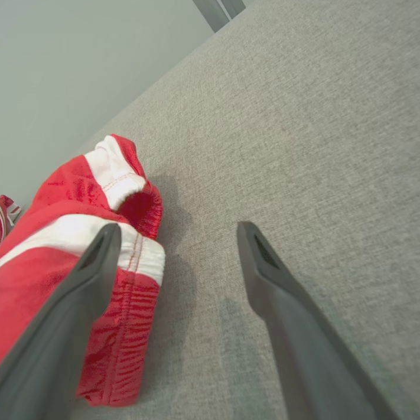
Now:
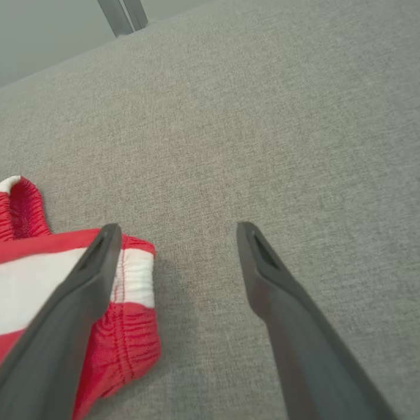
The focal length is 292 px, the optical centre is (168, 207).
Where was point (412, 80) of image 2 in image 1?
out of view
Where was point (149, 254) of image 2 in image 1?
moved
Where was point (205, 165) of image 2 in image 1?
out of view
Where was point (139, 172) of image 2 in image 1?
[338, 71]
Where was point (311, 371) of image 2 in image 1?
on the gripper
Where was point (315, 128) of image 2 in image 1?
out of view
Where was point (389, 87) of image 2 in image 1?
out of view
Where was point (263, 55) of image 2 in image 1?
out of view
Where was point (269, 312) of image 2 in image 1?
on the gripper
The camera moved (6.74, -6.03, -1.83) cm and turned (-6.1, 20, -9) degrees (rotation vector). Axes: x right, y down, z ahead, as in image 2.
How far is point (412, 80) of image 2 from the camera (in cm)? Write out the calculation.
Same point in image 1: out of view, so can't triangulate
Depth ≈ 17.1 cm
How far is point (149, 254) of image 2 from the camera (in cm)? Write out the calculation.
Same point in image 1: it moved, so can't triangulate
Depth ≈ 13.1 cm
